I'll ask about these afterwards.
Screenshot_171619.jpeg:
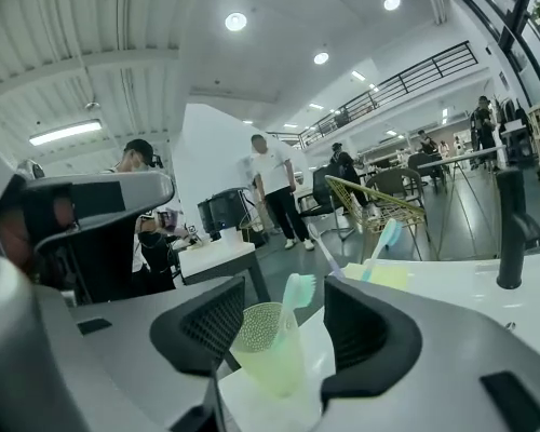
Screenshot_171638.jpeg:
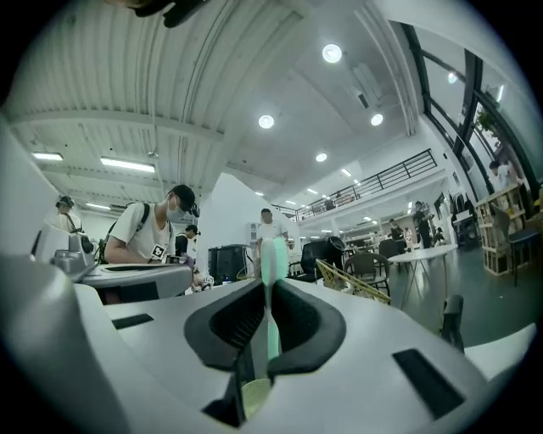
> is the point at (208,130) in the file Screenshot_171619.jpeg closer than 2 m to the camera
no
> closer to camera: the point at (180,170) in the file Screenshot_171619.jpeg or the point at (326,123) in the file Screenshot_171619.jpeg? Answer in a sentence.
It looks like the point at (180,170) in the file Screenshot_171619.jpeg is nearer.
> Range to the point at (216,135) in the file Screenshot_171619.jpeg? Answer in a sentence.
It's about 3.30 m away.
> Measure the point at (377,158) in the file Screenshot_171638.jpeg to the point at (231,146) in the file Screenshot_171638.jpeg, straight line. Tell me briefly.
Close to 5.86 m.
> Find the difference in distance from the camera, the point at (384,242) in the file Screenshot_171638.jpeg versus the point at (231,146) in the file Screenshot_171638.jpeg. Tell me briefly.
By about 0.49 m.
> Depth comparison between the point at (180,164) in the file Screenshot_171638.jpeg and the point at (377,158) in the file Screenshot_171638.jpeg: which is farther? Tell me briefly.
Looks like the point at (377,158) in the file Screenshot_171638.jpeg.
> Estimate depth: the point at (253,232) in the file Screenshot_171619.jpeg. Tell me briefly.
2.46 m, roughly.
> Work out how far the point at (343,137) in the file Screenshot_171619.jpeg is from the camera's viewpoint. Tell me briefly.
Depth: 4.71 m.
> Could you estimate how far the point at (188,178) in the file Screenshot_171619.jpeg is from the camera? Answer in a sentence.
The point at (188,178) in the file Screenshot_171619.jpeg sits about 2.66 m away.
